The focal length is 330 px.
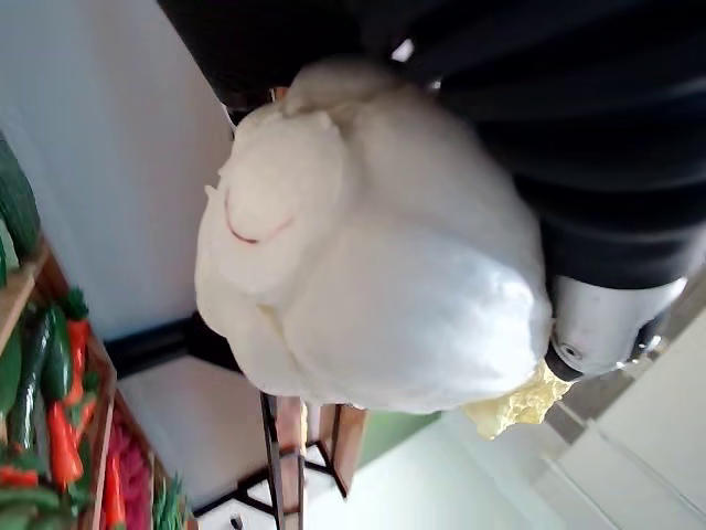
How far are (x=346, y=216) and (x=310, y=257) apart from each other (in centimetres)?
1.2

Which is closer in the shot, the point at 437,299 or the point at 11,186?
the point at 437,299

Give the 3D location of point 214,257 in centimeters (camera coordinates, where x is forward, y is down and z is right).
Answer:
(8.2, -0.4, -3.7)

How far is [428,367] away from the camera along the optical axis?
72 mm

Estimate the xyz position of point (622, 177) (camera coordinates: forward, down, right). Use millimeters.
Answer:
(49, -14, 38)

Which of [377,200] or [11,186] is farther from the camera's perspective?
[11,186]

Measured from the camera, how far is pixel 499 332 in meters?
0.074

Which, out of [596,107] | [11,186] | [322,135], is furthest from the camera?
[11,186]

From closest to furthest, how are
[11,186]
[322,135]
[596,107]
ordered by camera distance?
[596,107] → [322,135] → [11,186]

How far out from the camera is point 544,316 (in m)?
0.075

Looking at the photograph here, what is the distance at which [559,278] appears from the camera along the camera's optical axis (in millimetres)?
68

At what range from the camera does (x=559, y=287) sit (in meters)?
0.070

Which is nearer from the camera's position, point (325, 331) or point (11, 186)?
point (325, 331)

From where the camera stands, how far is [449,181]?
0.226ft

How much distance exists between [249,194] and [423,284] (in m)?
0.042

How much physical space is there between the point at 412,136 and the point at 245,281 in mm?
49

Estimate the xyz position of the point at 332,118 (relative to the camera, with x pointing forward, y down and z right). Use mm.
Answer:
(68, -32, -6)

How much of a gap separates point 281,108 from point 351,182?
0.022 metres

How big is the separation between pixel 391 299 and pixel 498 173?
0.109 feet

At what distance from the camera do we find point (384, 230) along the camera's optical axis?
70 millimetres

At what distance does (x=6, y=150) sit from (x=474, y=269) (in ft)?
2.035

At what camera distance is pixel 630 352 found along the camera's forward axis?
0.245 ft

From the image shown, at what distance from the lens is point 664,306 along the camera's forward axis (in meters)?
0.066
